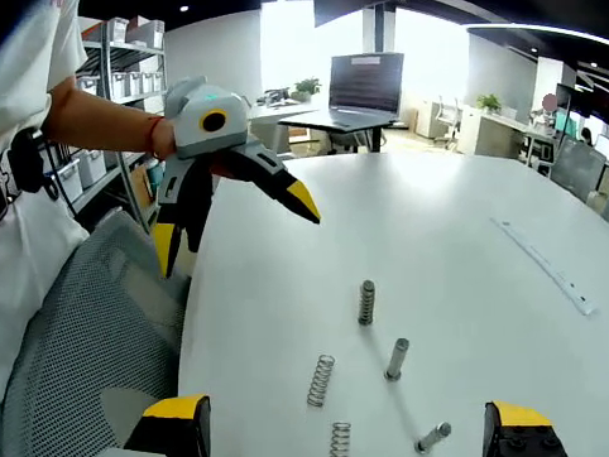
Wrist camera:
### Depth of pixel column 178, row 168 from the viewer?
approximately 25.4 cm

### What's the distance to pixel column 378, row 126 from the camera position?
approximately 76.7 cm

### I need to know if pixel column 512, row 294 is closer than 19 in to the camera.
yes

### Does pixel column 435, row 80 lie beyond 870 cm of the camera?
no

